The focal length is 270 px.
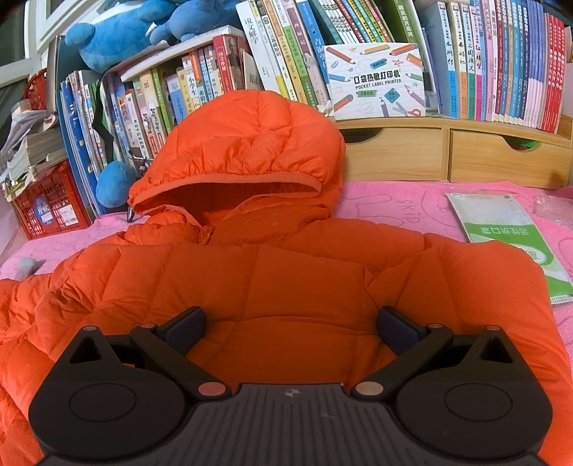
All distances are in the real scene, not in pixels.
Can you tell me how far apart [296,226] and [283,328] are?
84mm

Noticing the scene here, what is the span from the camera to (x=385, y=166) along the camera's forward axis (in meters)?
0.303

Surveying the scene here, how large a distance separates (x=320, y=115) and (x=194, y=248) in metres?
0.173

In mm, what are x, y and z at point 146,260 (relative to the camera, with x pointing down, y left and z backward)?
(10, 119, -197)

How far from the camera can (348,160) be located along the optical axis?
308mm

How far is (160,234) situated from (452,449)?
0.252 meters

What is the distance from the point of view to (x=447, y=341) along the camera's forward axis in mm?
76

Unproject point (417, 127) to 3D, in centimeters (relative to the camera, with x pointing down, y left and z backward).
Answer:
(-14.1, -14.7, -26.9)

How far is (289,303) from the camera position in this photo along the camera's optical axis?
150 millimetres

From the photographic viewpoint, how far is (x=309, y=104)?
1.115ft

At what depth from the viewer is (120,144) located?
36.0cm

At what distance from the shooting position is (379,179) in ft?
1.027

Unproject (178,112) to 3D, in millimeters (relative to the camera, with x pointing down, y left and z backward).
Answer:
(-209, 176, -352)

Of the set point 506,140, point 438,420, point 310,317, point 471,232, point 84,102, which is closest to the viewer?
point 438,420

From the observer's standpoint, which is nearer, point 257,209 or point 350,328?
point 350,328

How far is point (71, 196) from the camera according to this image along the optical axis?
378 mm

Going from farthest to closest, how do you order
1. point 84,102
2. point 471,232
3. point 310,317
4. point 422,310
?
point 84,102, point 471,232, point 310,317, point 422,310

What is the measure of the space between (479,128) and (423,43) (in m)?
0.132

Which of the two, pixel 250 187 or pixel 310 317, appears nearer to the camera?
pixel 310 317

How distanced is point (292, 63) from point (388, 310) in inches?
13.54

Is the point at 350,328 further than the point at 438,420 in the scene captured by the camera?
Yes

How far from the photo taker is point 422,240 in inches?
6.59

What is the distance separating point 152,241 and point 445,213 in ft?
0.952
